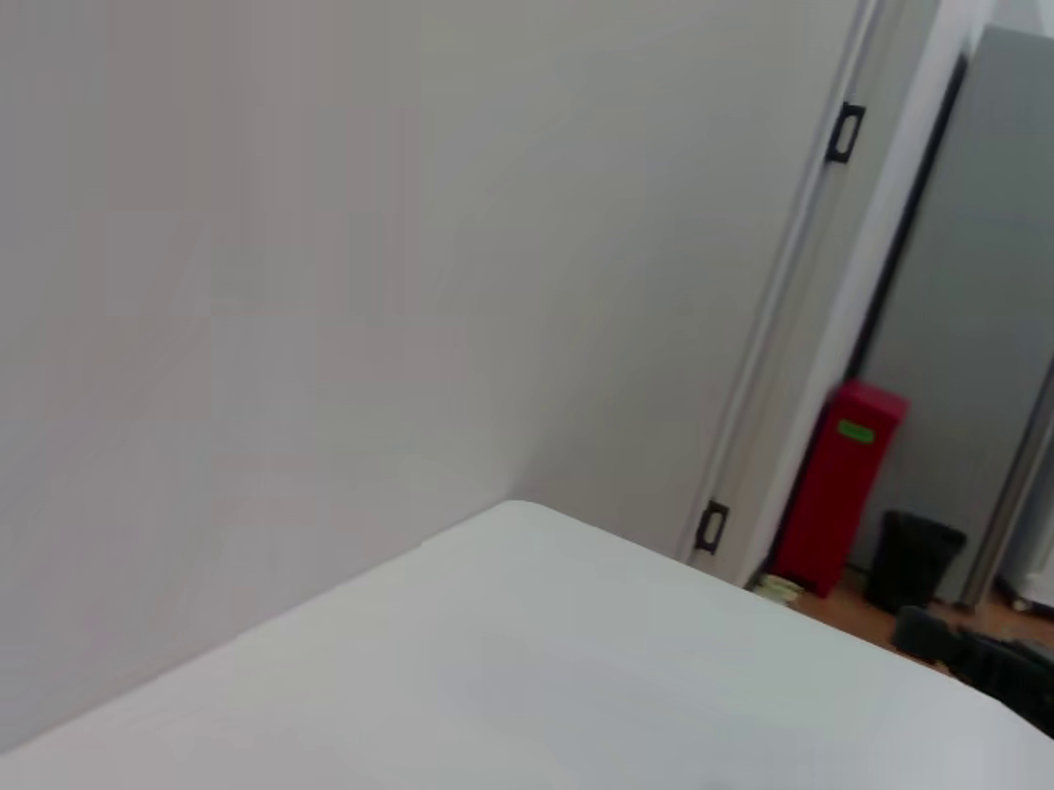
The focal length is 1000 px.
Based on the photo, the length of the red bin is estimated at 0.56 m.
